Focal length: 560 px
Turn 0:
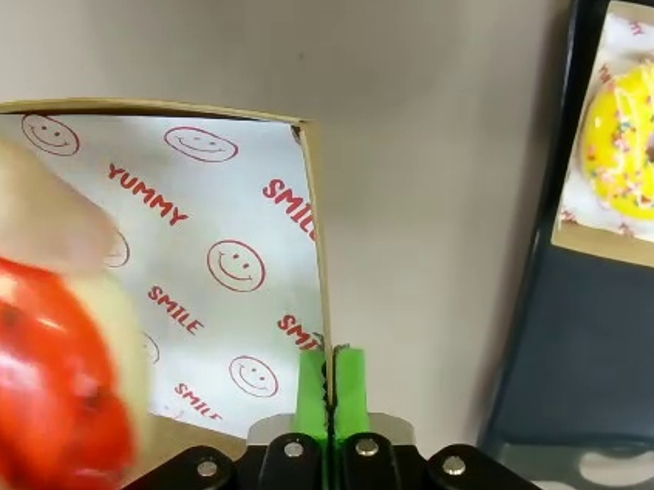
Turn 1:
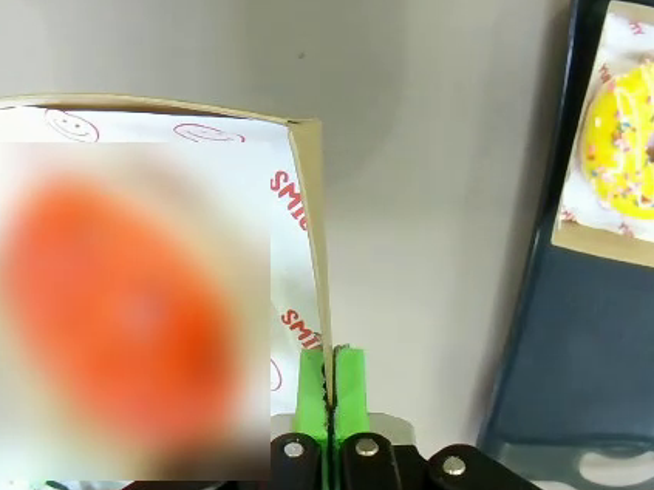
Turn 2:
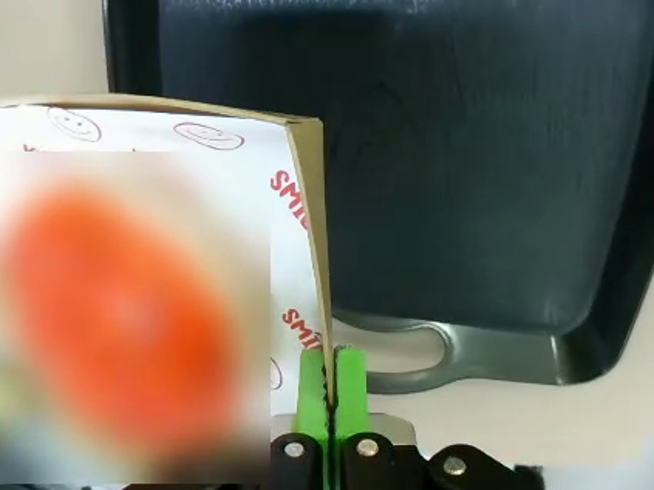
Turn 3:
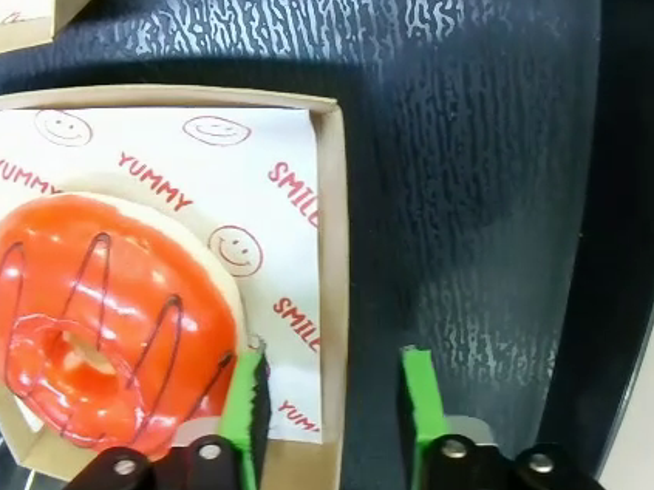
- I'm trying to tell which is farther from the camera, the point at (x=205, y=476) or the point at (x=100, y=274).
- The point at (x=100, y=274)
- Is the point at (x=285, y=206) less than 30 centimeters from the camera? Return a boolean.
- True
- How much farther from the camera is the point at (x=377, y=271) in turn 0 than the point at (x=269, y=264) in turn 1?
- 24.5 centimeters
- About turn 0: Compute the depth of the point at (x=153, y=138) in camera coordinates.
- Approx. 12.7 centimeters
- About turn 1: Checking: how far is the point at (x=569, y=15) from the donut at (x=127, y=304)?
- Approx. 28.4 centimeters
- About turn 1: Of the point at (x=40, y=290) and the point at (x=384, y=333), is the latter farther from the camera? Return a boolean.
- True
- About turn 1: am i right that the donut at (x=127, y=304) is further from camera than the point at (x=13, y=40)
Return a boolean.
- False
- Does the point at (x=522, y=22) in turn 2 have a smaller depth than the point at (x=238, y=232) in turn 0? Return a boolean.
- False
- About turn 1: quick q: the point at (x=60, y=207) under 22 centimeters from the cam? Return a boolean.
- True
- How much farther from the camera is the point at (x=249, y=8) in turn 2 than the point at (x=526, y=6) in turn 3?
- 12.3 centimeters
